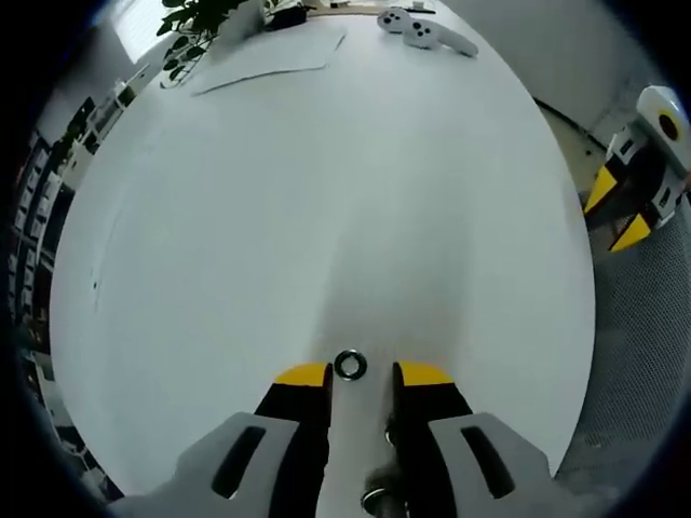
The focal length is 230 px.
Let me know the depth of the white round table at pixel (324, 194). Give it in centimeters. No need to be exact. Answer in JSON. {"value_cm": 16}
Which one is closer up, the small dark metal washer at pixel (349, 366) or the spot at (362, 137)? Answer in JSON. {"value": "small dark metal washer at pixel (349, 366)"}
What is the distance between the camera and the spot at (290, 192)? Give it in centimeters. No need to be exact. Answer in JSON. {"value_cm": 16}
Looking at this photo, what's the depth of the spot at (187, 213)? Give it in centimeters. No need to be exact. Answer in JSON. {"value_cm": 16}
